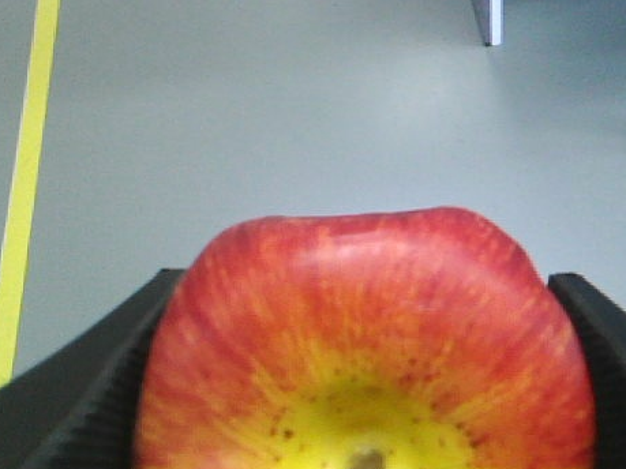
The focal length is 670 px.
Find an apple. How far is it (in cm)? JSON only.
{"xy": [367, 356], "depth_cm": 9.7}
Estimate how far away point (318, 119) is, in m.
1.395
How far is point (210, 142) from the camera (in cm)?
141.3
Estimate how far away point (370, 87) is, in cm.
141.0
